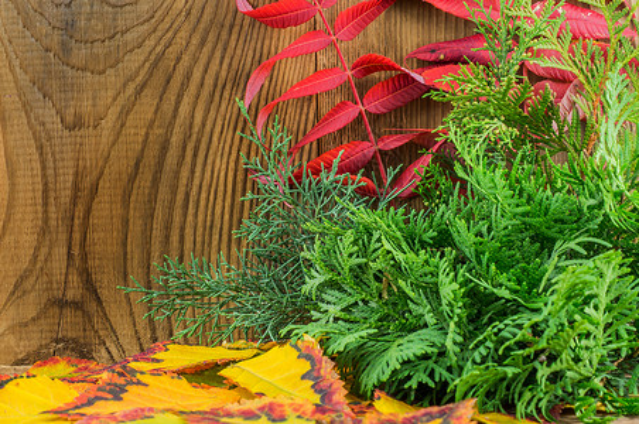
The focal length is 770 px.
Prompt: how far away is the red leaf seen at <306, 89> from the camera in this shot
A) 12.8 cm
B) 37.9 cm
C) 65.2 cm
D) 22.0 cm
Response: C

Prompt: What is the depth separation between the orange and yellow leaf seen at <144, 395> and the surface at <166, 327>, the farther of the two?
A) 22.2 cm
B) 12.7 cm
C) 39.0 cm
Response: A

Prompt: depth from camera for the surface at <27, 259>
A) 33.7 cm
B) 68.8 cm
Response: B

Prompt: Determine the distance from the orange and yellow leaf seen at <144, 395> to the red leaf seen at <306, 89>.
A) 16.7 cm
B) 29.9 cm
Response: B

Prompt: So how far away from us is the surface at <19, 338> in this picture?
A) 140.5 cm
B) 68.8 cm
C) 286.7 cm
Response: B

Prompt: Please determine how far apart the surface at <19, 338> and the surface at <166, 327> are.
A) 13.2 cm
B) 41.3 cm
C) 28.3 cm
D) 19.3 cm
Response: A

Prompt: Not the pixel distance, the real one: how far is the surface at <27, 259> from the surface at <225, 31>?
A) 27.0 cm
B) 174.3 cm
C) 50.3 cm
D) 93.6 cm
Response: A

